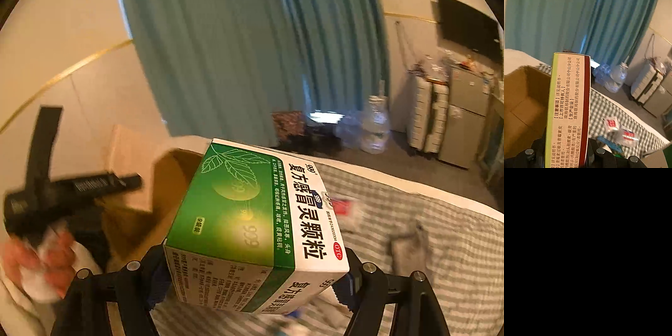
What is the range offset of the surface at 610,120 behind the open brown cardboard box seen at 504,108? 16.0 cm
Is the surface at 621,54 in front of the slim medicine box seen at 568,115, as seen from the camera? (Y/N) N
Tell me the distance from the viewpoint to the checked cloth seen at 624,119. 46.4 cm
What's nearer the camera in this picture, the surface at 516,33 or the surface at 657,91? The surface at 516,33
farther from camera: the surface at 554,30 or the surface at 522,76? The surface at 554,30
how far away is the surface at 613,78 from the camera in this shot 156.7 cm
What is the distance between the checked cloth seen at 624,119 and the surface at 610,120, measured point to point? 7.6 cm
